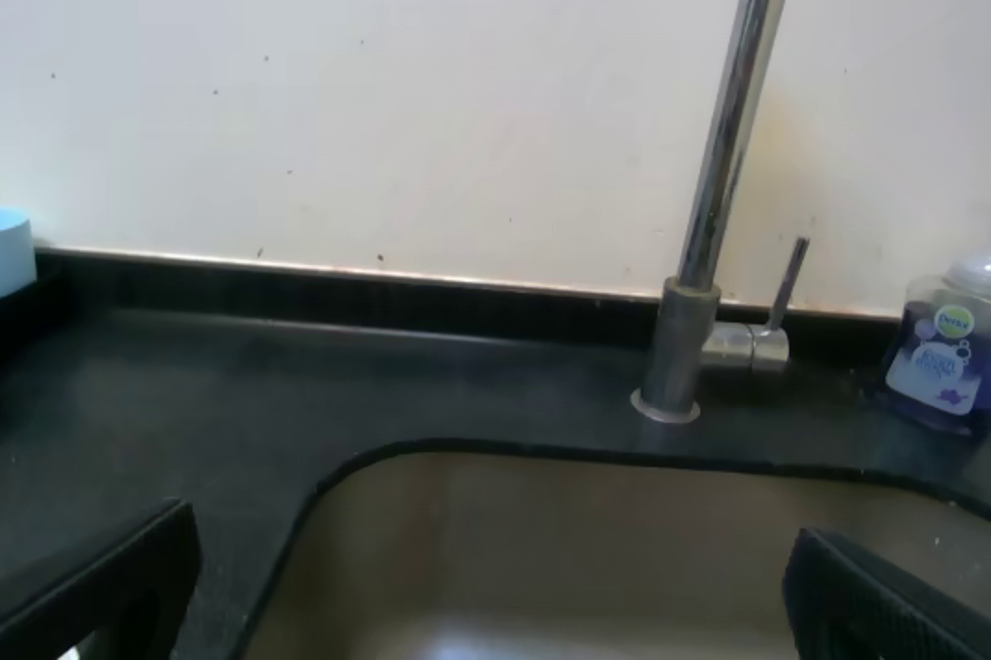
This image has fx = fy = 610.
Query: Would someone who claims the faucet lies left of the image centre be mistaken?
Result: yes
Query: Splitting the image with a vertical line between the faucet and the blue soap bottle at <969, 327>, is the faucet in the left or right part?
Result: left
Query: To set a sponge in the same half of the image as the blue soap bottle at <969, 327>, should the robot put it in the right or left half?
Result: right
